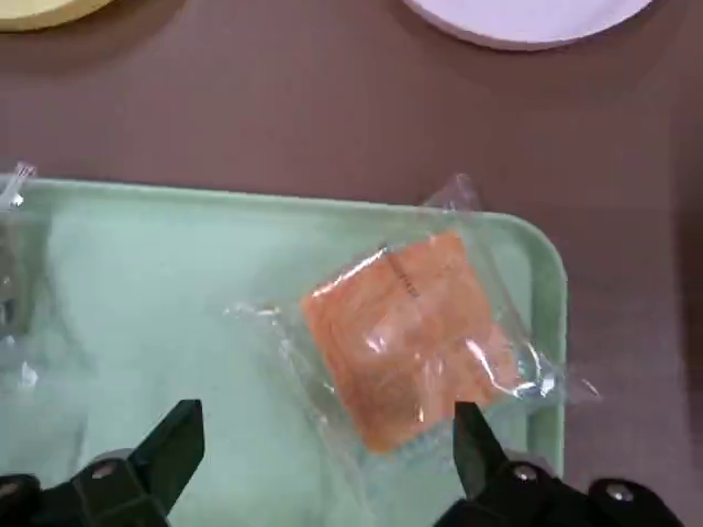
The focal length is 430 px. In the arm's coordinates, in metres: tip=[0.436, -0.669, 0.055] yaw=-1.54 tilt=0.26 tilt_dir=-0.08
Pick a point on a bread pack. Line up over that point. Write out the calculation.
Bread pack: pixel (412, 329)
Spot straight below the gripper: (332, 398)
Offset right in the picture: about 0.033 m
Offset up in the picture: about 0.028 m
Picture right, in the arm's axes = (cos(yaw), sin(yaw)) = (cos(-1.54), sin(-1.54)) = (0.031, -1.000)
Picture up, in the arm's axes = (-sin(yaw), cos(yaw)) = (1.000, 0.031)
Move = offset right * picture right + offset up * picture up = 0.033 * (0.031, -1.000) + 0.028 * (1.000, 0.031) = (0.029, -0.032) m
Goal = tip + move = (0.436, -0.669) + (0.029, -0.032) = (0.465, -0.701) m
Length of the move = sqrt(0.029^2 + (-0.032)^2) = 0.043 m
Lined up before moving (within 0.02 m)? 0.043 >= 0.02, so no
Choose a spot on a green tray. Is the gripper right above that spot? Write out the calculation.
Green tray: pixel (165, 286)
Spot straight below the gripper: (332, 398)
Offset right in the picture: about -0.087 m
Offset up in the picture: about 0.051 m
Picture right, in the arm's axes = (cos(yaw), sin(yaw)) = (cos(-1.54), sin(-1.54)) = (0.031, -1.000)
Picture up, in the arm's axes = (-sin(yaw), cos(yaw)) = (1.000, 0.031)
Move = offset right * picture right + offset up * picture up = -0.087 * (0.031, -1.000) + 0.051 * (1.000, 0.031) = (0.048, 0.089) m
Goal = tip + move = (0.436, -0.669) + (0.048, 0.089) = (0.484, -0.580) m
Length of the move = sqrt(0.048^2 + 0.089^2) = 0.101 m
Lined up (within 0.02 m)? 0.101 >= 0.02, so no
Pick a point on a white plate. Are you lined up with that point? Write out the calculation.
White plate: pixel (528, 17)
Spot straight below the gripper: (332, 398)
Offset right in the picture: about 0.104 m
Offset up in the picture: about 0.195 m
Picture right, in the arm's axes = (cos(yaw), sin(yaw)) = (cos(-1.54), sin(-1.54)) = (0.031, -1.000)
Picture up, in the arm's axes = (-sin(yaw), cos(yaw)) = (1.000, 0.031)
Move = offset right * picture right + offset up * picture up = 0.104 * (0.031, -1.000) + 0.195 * (1.000, 0.031) = (0.198, -0.098) m
Goal = tip + move = (0.436, -0.669) + (0.198, -0.098) = (0.634, -0.767) m
Length of the move = sqrt(0.198^2 + (-0.098)^2) = 0.221 m
Lined up (within 0.02 m)? 0.221 >= 0.02, so no
